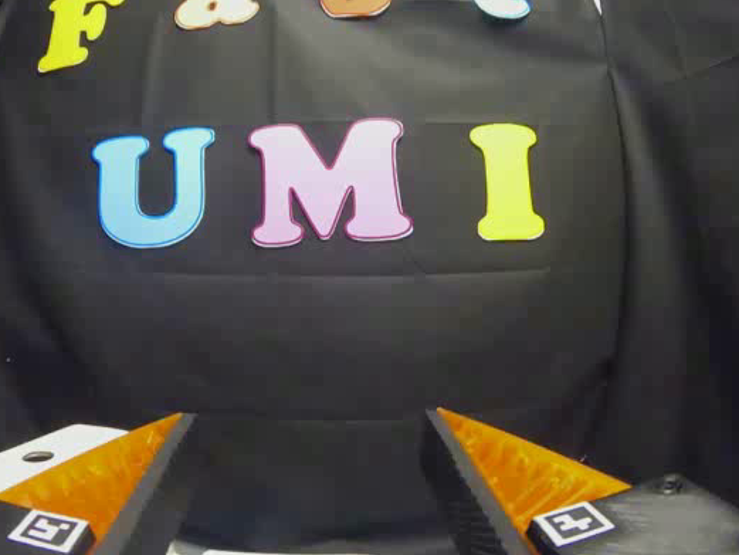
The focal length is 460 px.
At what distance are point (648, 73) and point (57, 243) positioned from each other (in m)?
1.415

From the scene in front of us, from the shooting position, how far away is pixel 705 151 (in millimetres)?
715

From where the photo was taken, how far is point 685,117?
29.70 inches

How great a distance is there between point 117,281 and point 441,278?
66.1cm

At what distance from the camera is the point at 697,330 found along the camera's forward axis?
2.459ft

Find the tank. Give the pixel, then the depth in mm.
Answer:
(30,459), 417 mm

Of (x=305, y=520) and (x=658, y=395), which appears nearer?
(x=658, y=395)

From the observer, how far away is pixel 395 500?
913 millimetres

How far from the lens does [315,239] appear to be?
889 mm

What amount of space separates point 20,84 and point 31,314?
0.700 metres

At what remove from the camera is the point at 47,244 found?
0.848 metres

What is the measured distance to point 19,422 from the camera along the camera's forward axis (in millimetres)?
871

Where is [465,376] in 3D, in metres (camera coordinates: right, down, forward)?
(0.196, 0.231, 0.906)

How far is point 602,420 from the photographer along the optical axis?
0.944 meters

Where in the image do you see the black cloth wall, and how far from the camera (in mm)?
(301, 331), 881 mm

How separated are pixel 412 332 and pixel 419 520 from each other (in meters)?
0.511

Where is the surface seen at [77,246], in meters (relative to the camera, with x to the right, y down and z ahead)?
(-0.625, -0.061, 0.859)
